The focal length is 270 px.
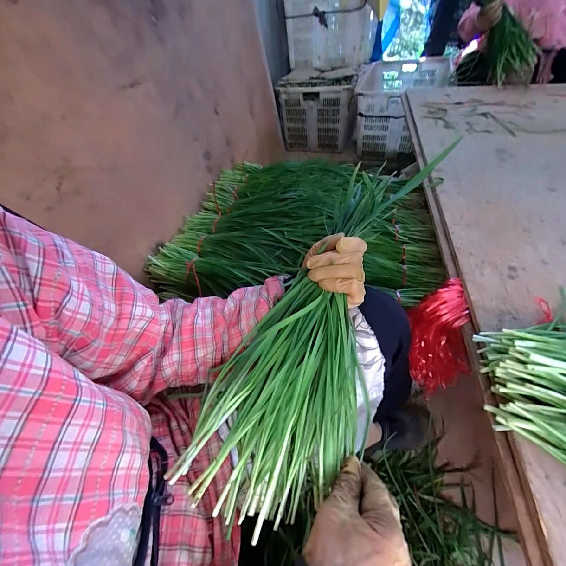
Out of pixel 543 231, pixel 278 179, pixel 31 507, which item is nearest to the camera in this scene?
pixel 31 507

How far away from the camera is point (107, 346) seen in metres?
0.259

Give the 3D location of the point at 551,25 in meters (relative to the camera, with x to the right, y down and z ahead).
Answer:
(1.041, -0.997, 1.036)

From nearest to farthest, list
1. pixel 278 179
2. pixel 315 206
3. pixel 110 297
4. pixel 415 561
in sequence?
pixel 110 297 → pixel 415 561 → pixel 315 206 → pixel 278 179

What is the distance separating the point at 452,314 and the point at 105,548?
481 millimetres

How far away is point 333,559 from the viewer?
0.195 meters

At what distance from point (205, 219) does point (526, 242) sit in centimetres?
75.3

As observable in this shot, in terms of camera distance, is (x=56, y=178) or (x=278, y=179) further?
(x=278, y=179)

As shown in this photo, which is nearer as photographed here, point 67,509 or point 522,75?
point 67,509

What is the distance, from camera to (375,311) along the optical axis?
0.320m

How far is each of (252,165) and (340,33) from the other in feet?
2.994

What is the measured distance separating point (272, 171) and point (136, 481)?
90.9 cm

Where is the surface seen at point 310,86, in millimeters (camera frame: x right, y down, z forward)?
(145, -1045, 1426)

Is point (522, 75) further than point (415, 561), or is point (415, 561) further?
point (522, 75)

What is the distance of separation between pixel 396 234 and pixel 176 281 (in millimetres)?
615

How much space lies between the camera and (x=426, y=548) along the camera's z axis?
47.4 cm

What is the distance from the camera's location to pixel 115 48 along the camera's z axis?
57.5 centimetres

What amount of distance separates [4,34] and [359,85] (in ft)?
4.892

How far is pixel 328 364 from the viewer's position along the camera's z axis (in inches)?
11.13

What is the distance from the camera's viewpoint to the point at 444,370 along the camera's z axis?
1.643 ft

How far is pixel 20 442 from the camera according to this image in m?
0.161

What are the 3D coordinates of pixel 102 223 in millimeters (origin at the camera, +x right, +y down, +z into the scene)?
(-402, -132, 597)

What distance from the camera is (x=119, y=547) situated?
0.618 ft
